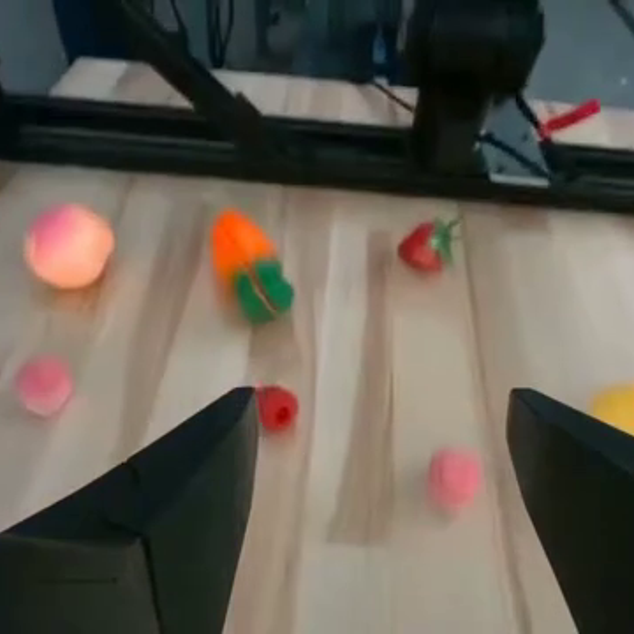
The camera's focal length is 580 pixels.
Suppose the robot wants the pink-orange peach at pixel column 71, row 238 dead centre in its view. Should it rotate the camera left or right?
Left

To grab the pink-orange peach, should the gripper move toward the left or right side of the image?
Left

